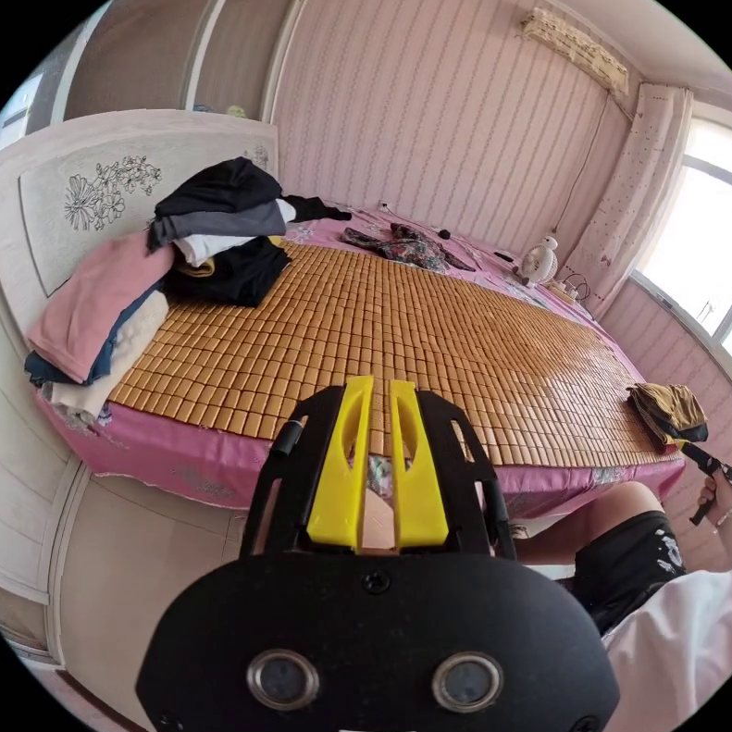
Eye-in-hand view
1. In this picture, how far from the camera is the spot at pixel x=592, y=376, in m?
0.666m
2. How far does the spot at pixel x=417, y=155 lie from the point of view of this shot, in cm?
143.5cm
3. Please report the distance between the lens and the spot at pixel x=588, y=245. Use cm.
150.3cm
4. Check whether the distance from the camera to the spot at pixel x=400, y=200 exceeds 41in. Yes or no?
yes
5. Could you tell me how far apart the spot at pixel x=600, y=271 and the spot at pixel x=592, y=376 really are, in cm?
145.5cm
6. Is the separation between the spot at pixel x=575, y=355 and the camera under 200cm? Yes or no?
yes
